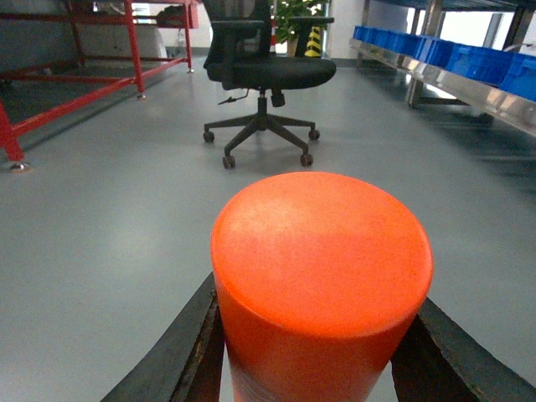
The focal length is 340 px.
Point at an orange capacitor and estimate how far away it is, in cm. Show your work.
Location: (323, 275)
Endpoints: (216, 286), (430, 286)
Span in the image = 430 - 216 = 214 px
Physical span ≈ 4.0 cm
Depth = focal length * physical span / span in the image = 340 * 4.0 / 214 = 6.4 cm
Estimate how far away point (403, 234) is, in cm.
6.7
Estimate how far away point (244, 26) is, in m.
1.253
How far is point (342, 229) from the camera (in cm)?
6.7
